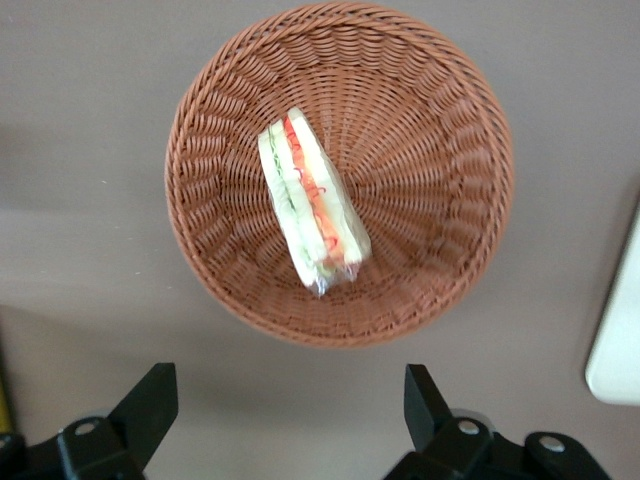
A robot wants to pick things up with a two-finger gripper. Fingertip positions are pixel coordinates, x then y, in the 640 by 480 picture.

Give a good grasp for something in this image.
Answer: [[271, 244], [362, 191]]

